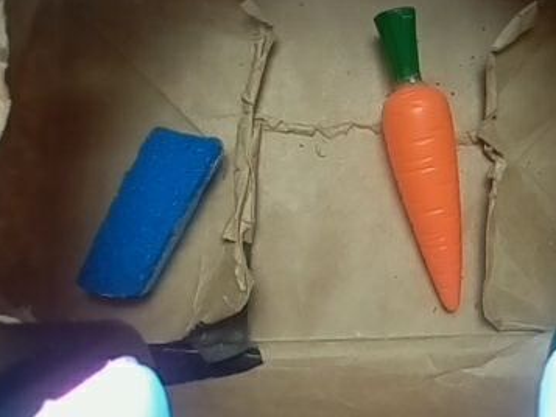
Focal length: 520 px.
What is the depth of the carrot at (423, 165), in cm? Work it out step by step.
Real size: about 12.7 cm
Opposite edges: (397, 7), (448, 310)
Apparent size = sqrt((448 - 397)^2 + (310 - 7)^2) = 307 px
Depth = focal length * real size / apparent size = 520 * 12.7 / 307 = 21.5 cm
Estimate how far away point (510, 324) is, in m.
0.22
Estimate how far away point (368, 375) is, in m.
0.21
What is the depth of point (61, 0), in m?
0.22
